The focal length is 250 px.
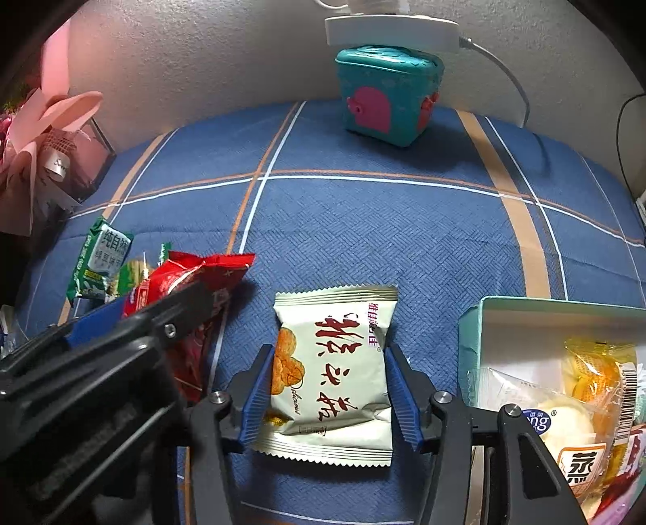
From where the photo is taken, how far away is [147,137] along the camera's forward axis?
0.280 metres

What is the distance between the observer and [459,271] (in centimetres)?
13.6

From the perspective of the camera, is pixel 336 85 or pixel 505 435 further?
pixel 336 85

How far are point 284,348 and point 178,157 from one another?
0.877ft

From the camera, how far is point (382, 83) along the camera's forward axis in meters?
0.140

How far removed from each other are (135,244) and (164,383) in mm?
199

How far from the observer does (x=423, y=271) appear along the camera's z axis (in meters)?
0.138

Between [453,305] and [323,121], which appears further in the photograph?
[323,121]

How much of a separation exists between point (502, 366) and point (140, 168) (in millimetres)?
431

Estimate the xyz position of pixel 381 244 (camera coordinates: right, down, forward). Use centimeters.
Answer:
(3.3, -2.5, 14.8)

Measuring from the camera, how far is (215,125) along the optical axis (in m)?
0.249

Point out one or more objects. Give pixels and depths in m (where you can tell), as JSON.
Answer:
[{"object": "cream snack packet", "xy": [334, 375], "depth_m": 0.102}, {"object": "white power strip", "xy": [391, 28]}, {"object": "open teal box", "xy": [468, 323], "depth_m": 0.106}]

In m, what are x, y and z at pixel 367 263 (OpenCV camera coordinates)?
(0.024, -0.012, 0.144)

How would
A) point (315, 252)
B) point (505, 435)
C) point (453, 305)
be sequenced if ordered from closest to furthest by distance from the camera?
1. point (505, 435)
2. point (453, 305)
3. point (315, 252)

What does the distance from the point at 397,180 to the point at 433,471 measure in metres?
0.181

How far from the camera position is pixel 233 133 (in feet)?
0.755

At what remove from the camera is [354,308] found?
115mm

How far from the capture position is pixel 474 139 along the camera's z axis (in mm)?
195
